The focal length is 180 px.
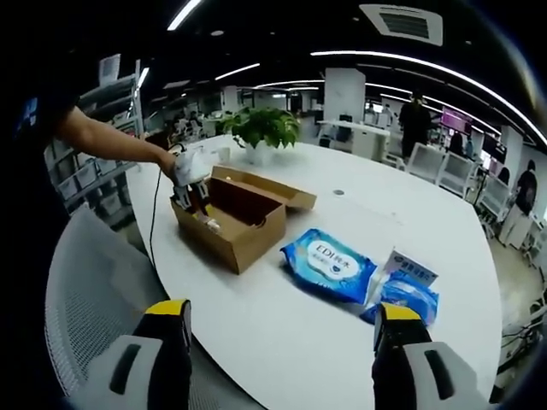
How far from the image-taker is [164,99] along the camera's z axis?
392.4 centimetres

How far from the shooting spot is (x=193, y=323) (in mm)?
247

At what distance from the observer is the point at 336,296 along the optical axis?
0.916ft

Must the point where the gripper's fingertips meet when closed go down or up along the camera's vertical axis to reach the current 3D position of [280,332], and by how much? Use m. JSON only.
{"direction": "down", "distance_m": 0.125}

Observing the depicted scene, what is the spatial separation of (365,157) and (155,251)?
334.1 cm

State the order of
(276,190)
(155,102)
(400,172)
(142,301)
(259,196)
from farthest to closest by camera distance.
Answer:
(155,102), (400,172), (276,190), (259,196), (142,301)

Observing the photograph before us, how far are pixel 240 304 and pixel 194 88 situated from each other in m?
6.531

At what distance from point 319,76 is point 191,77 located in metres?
4.099

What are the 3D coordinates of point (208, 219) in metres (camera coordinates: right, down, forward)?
(-0.190, 0.003, 0.447)

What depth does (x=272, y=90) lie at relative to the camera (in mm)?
4968

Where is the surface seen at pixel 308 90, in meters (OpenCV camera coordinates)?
(0.886, -4.198, 4.807)

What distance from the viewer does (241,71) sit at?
14.088 ft

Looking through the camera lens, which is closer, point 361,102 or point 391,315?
point 391,315

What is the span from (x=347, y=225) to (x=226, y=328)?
386 mm

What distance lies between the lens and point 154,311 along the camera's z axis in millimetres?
74

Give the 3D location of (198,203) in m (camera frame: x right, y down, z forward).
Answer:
(-0.223, -0.041, 0.449)

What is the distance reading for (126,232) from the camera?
1628 mm

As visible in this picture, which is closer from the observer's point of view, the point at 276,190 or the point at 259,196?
the point at 259,196

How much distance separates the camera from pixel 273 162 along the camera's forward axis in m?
0.893

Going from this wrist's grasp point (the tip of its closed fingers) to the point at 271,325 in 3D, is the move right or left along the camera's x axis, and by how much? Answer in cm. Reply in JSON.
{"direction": "left", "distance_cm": 2.8}

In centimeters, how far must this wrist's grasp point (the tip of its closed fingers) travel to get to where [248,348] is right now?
18.2

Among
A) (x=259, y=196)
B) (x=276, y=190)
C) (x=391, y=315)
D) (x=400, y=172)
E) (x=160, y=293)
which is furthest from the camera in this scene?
(x=400, y=172)

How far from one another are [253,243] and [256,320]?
0.144 m

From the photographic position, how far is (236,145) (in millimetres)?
1280

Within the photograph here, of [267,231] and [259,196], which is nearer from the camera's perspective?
[267,231]

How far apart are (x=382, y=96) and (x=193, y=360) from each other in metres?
6.929

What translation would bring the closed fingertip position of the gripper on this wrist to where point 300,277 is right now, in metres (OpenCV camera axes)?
(0.022, 0.048, 0.182)
